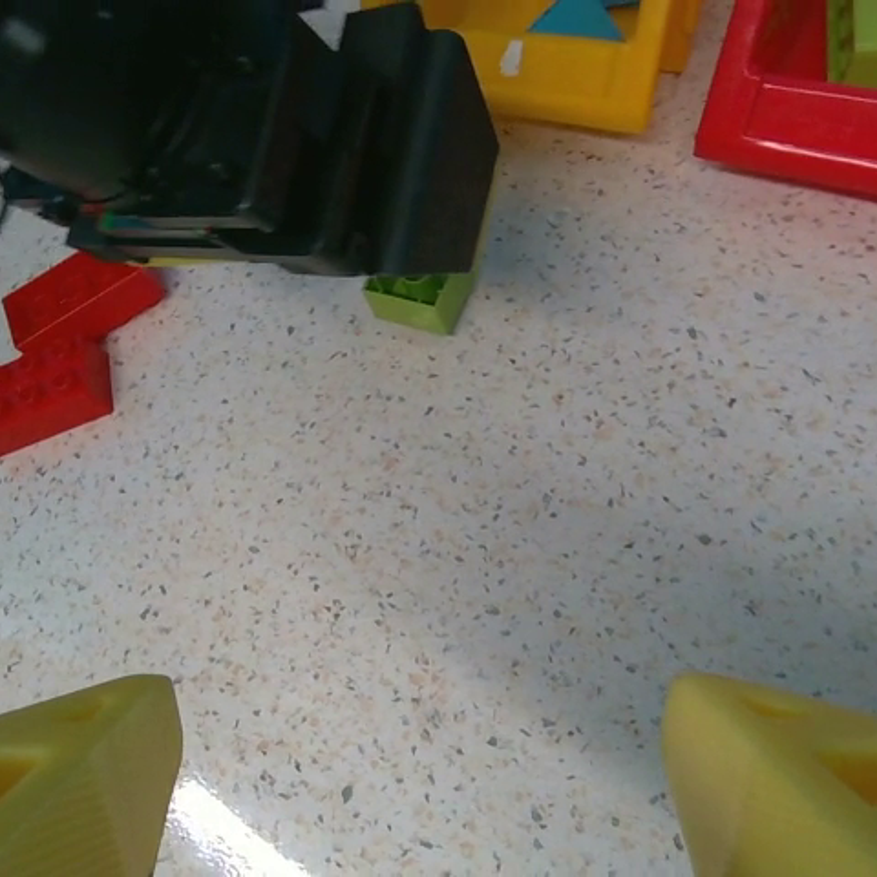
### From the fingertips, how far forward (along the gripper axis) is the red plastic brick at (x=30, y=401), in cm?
Approximately 19.8 cm

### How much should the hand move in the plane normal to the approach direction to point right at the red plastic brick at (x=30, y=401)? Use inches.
Left by 6.1 in / down by 1.5 in

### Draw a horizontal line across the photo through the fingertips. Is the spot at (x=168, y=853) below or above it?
Below

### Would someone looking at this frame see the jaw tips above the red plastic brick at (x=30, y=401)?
No

